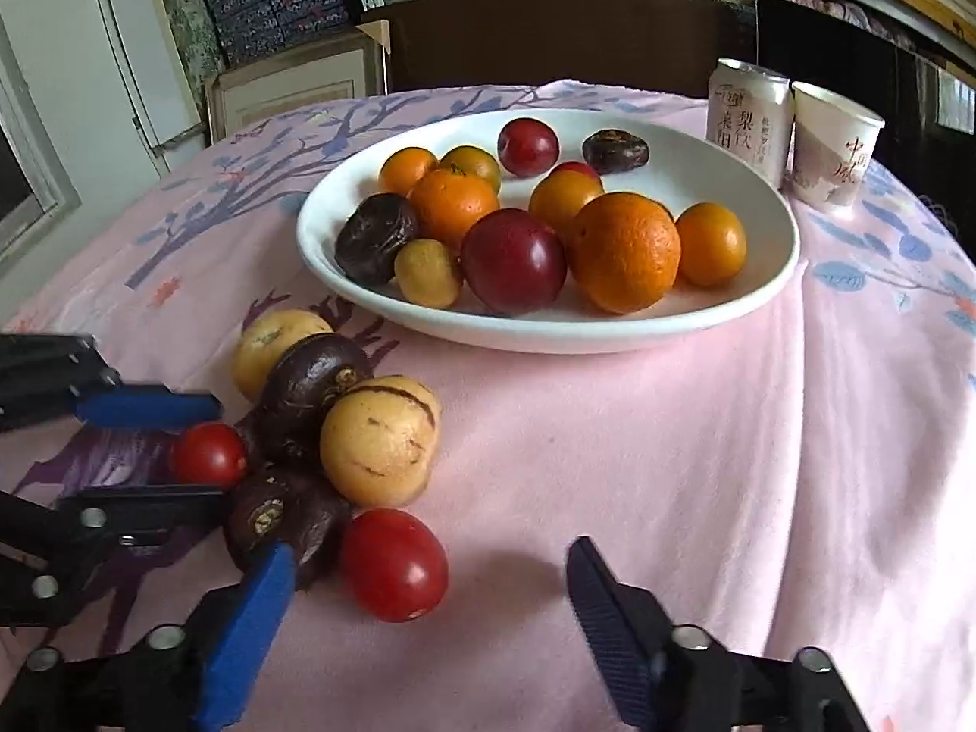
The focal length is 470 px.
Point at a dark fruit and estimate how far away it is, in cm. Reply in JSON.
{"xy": [285, 514], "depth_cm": 13.0}
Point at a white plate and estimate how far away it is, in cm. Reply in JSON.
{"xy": [762, 279], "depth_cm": 13.8}
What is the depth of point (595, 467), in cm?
14.2
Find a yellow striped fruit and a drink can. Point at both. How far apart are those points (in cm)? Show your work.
Yellow striped fruit: at (379, 439), depth: about 12.2 cm
Drink can: at (748, 120), depth: about 20.2 cm
Gap across the image: about 29.7 cm
Depth gap = 20.2 - 12.2 = 8.0 cm
Distance = sqrt(gap across the image^2 + depth gap^2) = sqrt(29.7^2 + 8.0^2) = 30.8 cm
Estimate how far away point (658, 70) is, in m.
0.696
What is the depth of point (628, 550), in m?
0.123
